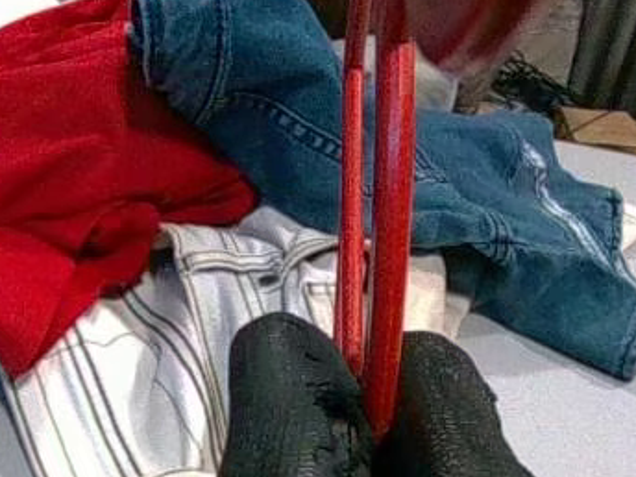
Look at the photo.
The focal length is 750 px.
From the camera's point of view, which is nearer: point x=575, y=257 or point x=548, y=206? point x=575, y=257
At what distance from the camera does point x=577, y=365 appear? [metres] 0.394
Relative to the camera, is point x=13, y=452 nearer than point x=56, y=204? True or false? True.
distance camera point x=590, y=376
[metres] 0.387
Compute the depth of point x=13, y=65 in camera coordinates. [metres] 0.378
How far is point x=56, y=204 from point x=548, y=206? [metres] 0.330
